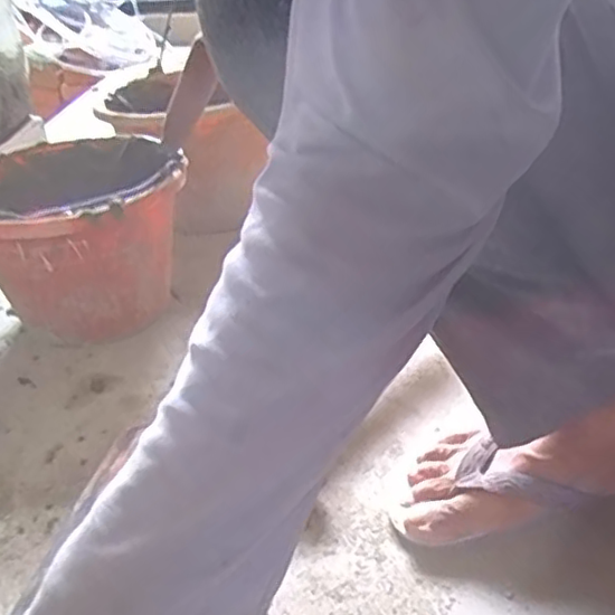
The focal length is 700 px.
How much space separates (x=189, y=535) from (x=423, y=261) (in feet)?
0.471

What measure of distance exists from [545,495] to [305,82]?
0.328m

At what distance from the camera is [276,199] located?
28.7 centimetres

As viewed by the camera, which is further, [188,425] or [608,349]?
[608,349]

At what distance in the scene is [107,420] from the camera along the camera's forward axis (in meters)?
0.629

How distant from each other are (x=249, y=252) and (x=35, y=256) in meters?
0.430

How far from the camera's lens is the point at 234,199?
96.7 cm

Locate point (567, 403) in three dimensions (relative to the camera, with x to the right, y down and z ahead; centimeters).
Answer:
(16.7, 6.2, 44.0)

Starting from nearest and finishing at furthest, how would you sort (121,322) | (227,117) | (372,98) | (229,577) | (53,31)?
(372,98) → (229,577) → (121,322) → (227,117) → (53,31)

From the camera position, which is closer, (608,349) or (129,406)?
(608,349)

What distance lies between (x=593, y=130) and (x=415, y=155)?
0.432 feet

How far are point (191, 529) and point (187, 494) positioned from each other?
0.043 ft

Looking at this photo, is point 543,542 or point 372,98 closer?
point 372,98

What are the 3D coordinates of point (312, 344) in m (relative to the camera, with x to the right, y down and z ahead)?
(0.002, 0.015, 0.274)

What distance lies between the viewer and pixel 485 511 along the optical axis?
1.542 ft

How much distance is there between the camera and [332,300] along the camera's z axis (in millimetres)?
277

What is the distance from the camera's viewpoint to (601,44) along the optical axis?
33.8 cm

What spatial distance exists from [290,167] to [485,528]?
0.309 meters

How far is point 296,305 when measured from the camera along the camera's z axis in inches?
10.80

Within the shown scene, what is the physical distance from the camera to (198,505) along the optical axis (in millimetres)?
263

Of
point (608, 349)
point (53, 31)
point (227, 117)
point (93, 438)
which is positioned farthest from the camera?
point (53, 31)

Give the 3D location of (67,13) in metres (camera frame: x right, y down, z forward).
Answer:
(-0.635, -0.774, 1.921)

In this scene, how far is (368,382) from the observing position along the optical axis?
287 millimetres
